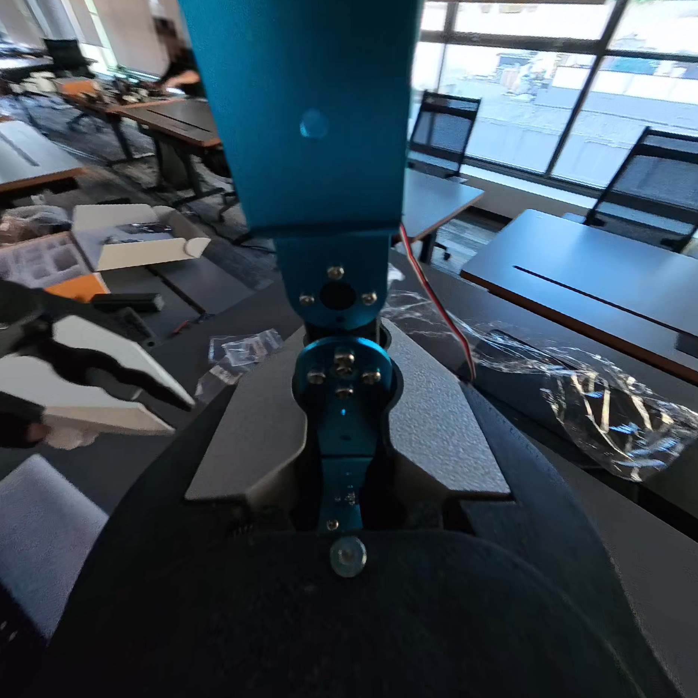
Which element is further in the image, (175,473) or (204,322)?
(204,322)

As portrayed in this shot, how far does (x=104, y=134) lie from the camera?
14.040ft

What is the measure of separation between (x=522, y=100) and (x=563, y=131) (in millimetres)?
430

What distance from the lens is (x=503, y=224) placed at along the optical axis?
282.9 cm

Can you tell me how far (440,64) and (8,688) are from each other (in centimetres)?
392.0

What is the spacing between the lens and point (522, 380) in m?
0.317

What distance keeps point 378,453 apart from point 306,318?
63mm

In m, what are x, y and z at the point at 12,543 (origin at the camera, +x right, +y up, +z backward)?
(-0.235, -0.135, -0.215)

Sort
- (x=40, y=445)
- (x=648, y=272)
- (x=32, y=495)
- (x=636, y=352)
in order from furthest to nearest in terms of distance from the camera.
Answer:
(x=648, y=272)
(x=636, y=352)
(x=40, y=445)
(x=32, y=495)

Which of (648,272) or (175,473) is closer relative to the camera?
(175,473)

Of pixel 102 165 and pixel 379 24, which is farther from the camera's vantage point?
pixel 102 165

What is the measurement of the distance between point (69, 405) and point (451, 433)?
8.16 inches

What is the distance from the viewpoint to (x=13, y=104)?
4.381m

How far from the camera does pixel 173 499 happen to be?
0.208 feet

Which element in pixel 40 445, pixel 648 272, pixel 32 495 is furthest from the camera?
pixel 648 272

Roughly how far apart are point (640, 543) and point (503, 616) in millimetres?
283

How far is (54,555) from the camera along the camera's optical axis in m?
0.211

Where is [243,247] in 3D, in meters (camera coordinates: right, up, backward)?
(-0.865, 0.828, -2.468)

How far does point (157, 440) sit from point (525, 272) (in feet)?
4.243

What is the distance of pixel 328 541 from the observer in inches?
2.05

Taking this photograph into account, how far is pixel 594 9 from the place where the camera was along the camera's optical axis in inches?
78.59

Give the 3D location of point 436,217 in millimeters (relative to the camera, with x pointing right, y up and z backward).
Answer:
(416, 631, -1430)

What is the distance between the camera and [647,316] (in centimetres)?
99.5
